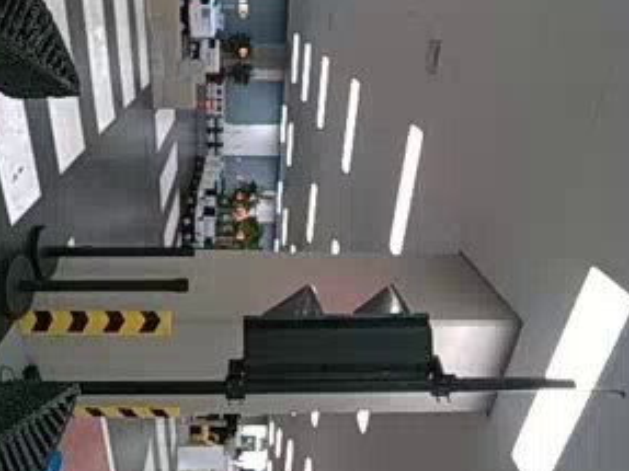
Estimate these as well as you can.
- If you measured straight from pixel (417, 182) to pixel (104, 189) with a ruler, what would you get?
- Best guess: 268 cm.
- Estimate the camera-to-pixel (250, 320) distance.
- Around 176 cm.
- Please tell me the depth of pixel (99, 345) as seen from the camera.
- Maybe 244 cm.
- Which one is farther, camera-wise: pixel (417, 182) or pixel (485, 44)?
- Probably pixel (417, 182).
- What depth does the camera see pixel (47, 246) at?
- The camera is 260 cm from pixel (47, 246).
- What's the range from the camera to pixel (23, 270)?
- Maybe 227 cm.
